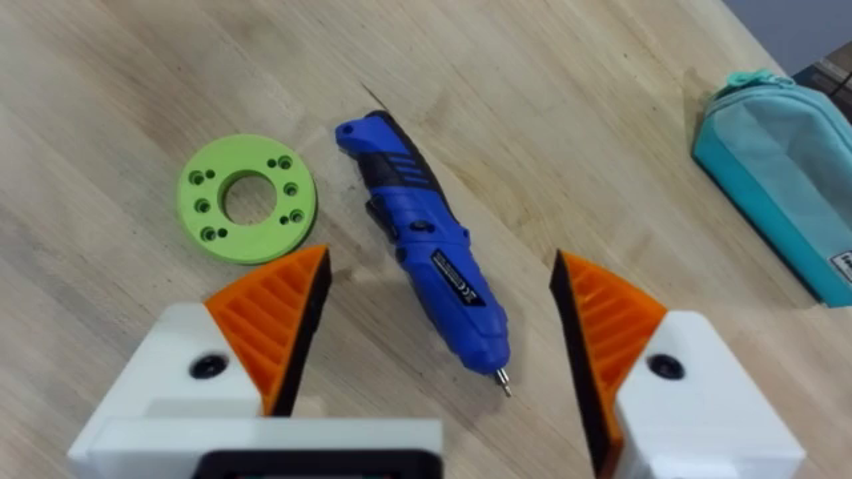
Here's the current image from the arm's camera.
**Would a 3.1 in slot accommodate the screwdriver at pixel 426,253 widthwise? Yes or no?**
Yes

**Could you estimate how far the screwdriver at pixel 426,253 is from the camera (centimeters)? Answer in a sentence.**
The estimated depth of the screwdriver at pixel 426,253 from the camera is 32.3 cm.

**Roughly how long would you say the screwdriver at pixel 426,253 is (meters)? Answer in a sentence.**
From one end to the other, the screwdriver at pixel 426,253 is roughly 0.218 m.

